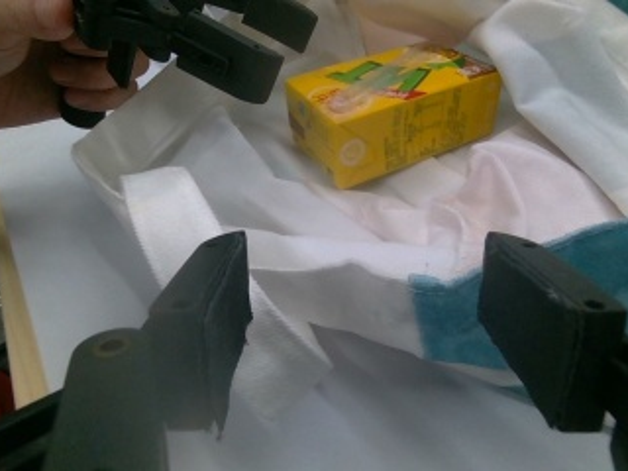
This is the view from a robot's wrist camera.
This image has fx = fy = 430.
Operator: From where the camera sits, does the surface at (195,104) lie nearer than the surface at (603,73)?
Robot: No
Operator: I'd like the distance from the camera to the carton at pixel (393,108). Roughly is fine.
Robot: 22 centimetres
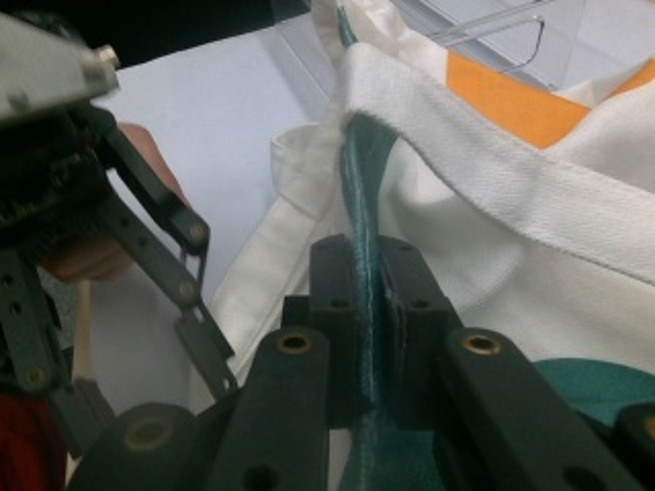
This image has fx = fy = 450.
Operator: From where the camera sits, does the surface at (269,181) lie nearer than the white strap at pixel (543,193)?
Robot: No
Operator: I'd like the distance from the camera to the surface at (244,50). Roughly is fine.
Robot: 44 centimetres
